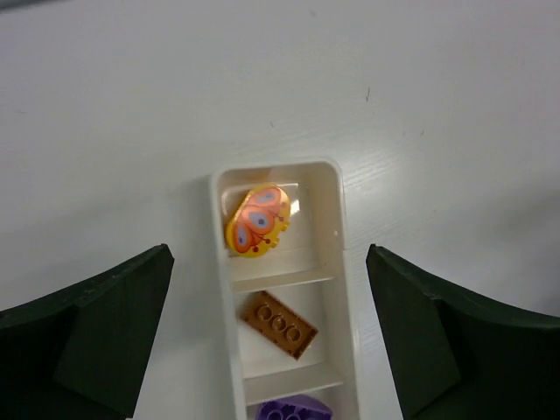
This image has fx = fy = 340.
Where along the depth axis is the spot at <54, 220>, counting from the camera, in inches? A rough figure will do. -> 11 in
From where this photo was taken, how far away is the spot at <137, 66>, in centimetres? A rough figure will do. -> 29 cm
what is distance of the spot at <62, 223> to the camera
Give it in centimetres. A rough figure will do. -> 28 cm
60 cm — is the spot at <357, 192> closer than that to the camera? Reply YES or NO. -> YES
